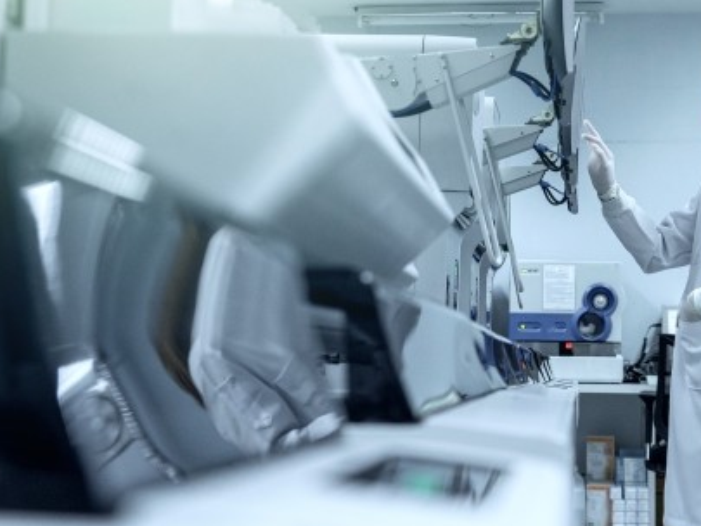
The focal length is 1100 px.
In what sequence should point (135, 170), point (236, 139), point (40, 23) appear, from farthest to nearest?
point (40, 23) > point (236, 139) > point (135, 170)

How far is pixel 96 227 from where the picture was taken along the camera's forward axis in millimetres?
580

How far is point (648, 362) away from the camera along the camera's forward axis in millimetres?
4821

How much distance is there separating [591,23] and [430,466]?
5.21 metres

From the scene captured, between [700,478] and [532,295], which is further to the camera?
[532,295]

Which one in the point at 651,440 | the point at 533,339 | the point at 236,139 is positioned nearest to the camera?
the point at 236,139

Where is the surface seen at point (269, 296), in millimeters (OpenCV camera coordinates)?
(-54, 22, 744)

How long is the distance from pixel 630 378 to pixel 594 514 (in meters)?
0.63

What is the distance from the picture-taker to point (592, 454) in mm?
4712

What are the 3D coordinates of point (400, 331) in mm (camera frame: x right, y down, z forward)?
(39, 53, 852)

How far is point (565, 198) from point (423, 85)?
0.98 metres

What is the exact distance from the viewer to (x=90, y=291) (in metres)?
0.58

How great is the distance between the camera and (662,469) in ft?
12.5

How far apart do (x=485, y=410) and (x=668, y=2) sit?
4.70m

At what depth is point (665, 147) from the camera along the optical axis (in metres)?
5.35

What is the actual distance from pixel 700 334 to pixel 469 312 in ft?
1.41

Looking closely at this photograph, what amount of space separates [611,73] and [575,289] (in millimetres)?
1309

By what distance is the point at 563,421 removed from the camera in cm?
90

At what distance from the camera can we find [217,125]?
0.74m

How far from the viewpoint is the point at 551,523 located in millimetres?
359

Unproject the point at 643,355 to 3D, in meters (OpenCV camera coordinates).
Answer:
(1.36, 0.43, 5.03)

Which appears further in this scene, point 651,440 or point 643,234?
point 651,440

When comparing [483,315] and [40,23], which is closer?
[40,23]
